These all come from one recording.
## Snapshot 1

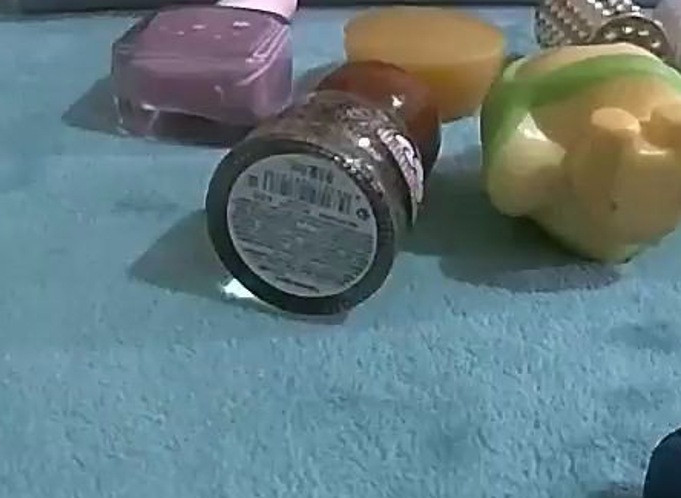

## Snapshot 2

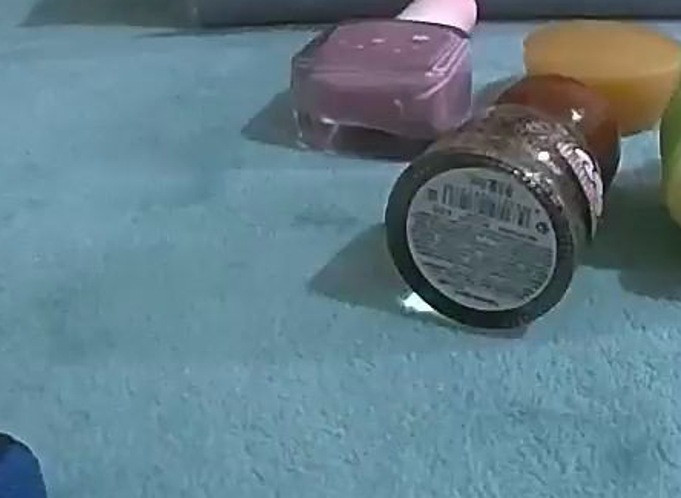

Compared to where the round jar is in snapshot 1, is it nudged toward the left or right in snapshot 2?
Right.
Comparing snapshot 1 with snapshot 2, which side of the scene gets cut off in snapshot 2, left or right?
Right.
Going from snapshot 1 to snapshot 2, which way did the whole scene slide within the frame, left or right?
Right.
